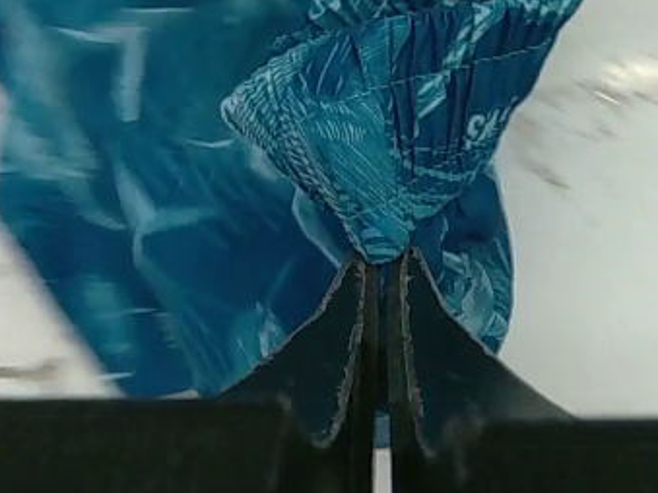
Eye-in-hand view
Could you figure out which of the spot at pixel x=474, y=68 and the spot at pixel x=530, y=290 is farther away?

Farther: the spot at pixel x=530, y=290

Compute the depth of the spot at pixel x=649, y=134 in camera coordinates.

The spot at pixel x=649, y=134 sits about 0.282 metres away.

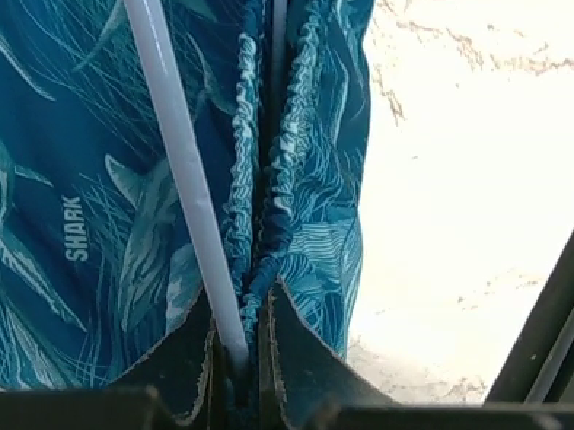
Could you figure out which of the spot at pixel x=96, y=335 and the spot at pixel x=376, y=146 is farther away?

Farther: the spot at pixel x=376, y=146

Compute the depth of the spot at pixel x=66, y=362 in camera coordinates.

The spot at pixel x=66, y=362 sits about 0.214 metres away.

